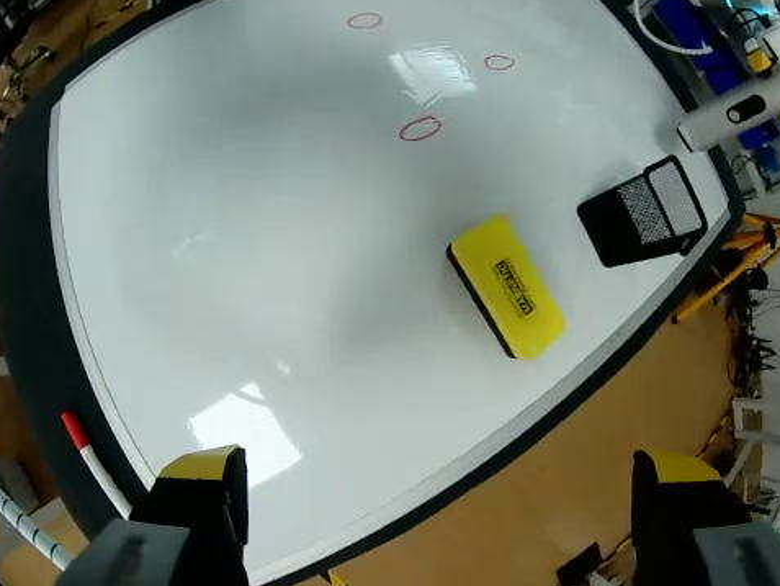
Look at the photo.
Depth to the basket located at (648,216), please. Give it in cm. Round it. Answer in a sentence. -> The z-distance from the camera to the basket located at (648,216) is 25 cm.
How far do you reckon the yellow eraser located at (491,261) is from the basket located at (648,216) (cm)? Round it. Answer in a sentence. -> As the crow flies, the yellow eraser located at (491,261) to the basket located at (648,216) is 14 cm.
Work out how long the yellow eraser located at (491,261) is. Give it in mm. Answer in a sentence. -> The estimate for the length of the yellow eraser located at (491,261) is 108 mm.
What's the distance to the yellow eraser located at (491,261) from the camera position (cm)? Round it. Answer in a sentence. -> From the viewpoint of this photo, the yellow eraser located at (491,261) is 25 cm away.
